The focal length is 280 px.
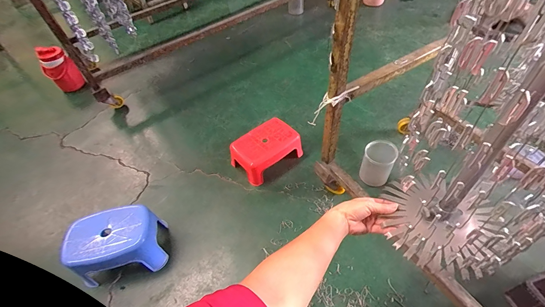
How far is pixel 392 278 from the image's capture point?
2.630 ft

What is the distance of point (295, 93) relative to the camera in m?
1.358

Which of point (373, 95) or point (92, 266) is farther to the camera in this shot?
point (373, 95)

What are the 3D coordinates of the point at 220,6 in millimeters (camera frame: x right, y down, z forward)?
(-382, -1087, 2100)

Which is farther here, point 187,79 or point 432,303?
point 187,79

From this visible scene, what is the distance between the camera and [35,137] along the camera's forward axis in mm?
1212

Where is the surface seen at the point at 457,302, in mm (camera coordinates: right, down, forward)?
(408, 329, 626)

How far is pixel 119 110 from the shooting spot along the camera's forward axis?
1.297 meters

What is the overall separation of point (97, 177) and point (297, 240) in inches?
36.89

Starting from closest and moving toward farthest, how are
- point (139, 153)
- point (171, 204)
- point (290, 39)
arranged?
point (171, 204), point (139, 153), point (290, 39)

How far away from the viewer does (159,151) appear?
3.842ft

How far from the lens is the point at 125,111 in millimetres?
1306

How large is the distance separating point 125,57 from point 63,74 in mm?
345

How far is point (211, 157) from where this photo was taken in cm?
111.8

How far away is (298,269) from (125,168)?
943mm

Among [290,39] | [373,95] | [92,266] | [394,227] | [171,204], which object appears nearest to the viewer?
[394,227]

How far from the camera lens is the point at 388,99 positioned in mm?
1290

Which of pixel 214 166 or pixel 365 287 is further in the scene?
pixel 214 166

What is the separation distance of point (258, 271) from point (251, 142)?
0.695 m

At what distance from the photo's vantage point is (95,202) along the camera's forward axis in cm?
99.1

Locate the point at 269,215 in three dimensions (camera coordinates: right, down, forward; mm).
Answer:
(-9, 209, 956)

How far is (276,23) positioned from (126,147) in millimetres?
1214

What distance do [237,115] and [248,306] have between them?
1.034m
